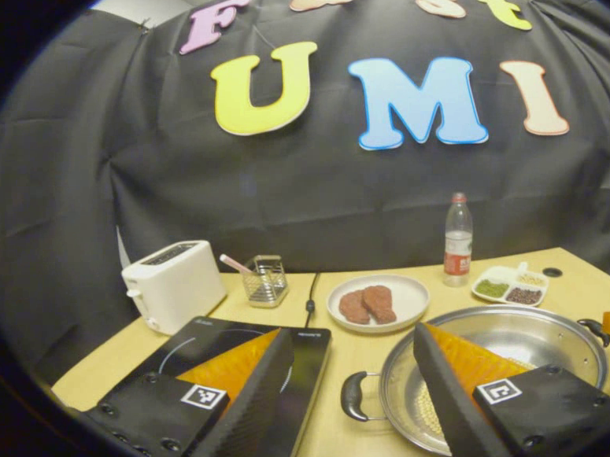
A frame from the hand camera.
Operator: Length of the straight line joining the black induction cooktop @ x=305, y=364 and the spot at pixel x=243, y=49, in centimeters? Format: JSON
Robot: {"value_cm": 98.0}
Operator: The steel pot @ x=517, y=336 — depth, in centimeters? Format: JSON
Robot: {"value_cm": 24.0}
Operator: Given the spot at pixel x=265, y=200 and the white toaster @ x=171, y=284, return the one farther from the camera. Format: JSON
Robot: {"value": "spot at pixel x=265, y=200"}
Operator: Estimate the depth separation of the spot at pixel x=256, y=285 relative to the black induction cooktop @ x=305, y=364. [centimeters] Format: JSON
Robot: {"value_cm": 28.6}
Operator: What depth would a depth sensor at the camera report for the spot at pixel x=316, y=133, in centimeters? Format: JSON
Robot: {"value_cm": 64.2}
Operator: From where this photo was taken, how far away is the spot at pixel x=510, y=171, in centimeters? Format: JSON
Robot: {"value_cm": 50.8}
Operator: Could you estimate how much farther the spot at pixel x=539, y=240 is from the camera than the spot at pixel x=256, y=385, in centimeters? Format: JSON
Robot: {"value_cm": 41.9}
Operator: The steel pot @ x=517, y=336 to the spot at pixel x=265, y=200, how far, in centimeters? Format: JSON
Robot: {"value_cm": 69.9}
